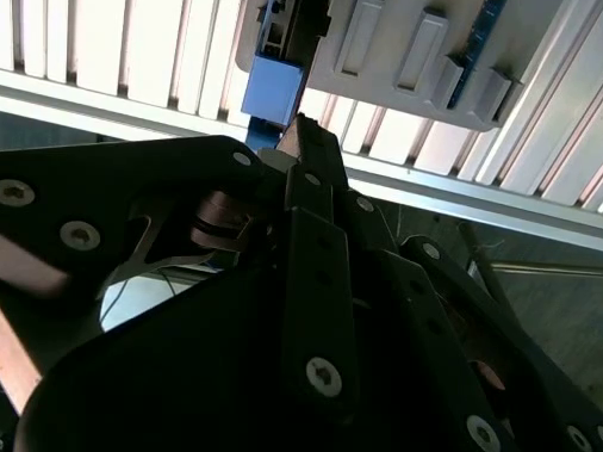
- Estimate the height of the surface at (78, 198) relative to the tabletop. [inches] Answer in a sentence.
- Its height is 10.8in.
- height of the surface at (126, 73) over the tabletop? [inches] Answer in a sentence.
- Its height is 0.0in.
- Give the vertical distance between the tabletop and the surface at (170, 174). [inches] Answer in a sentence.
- Its height is 10.2in.
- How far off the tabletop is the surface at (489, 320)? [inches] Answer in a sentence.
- It's 10.6in up.
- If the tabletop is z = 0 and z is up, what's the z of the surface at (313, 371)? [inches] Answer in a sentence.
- Its height is 11.8in.
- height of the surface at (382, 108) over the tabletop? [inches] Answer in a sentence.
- Its height is 0.0in.
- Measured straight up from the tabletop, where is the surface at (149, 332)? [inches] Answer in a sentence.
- Its height is 11.6in.
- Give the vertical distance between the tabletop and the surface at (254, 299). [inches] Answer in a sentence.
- It's 11.1in up.
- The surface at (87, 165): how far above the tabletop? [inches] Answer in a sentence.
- It's 10.4in up.
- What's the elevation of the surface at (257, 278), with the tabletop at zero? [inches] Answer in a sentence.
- It's 10.9in up.
